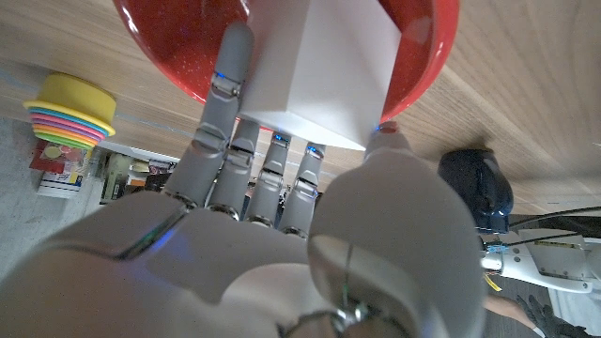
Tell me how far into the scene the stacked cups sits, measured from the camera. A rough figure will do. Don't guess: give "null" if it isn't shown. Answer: Depth: 25cm.
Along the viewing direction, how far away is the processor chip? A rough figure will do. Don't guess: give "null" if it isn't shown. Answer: null
